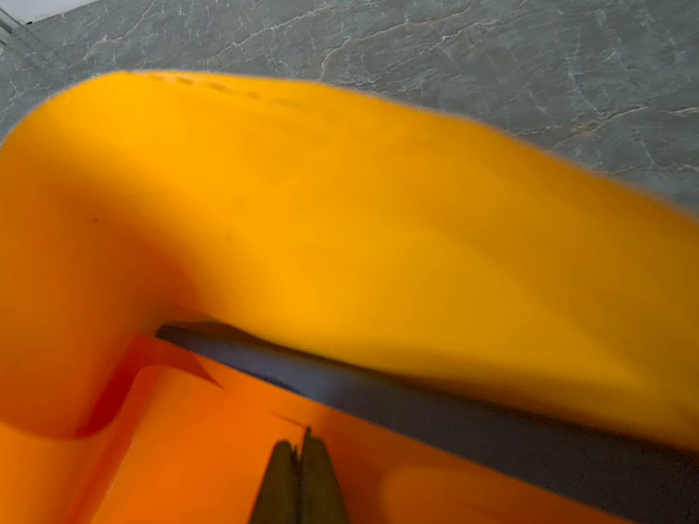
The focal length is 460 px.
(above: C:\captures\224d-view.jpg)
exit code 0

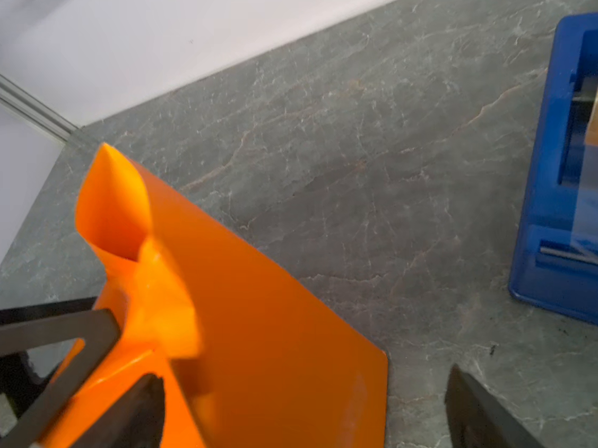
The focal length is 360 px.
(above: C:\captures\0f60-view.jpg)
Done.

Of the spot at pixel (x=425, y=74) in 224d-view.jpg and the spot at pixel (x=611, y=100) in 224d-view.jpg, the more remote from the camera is the spot at pixel (x=425, y=74) in 224d-view.jpg.
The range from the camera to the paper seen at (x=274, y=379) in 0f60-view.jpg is 5.2 inches.
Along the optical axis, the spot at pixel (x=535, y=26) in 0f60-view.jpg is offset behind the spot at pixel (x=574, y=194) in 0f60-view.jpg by 4.2 inches.
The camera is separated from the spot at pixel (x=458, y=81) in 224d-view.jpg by 10.6 inches.
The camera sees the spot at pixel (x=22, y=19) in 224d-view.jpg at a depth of 21.4 inches.
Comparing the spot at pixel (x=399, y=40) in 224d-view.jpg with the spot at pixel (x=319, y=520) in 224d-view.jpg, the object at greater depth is the spot at pixel (x=399, y=40) in 224d-view.jpg.
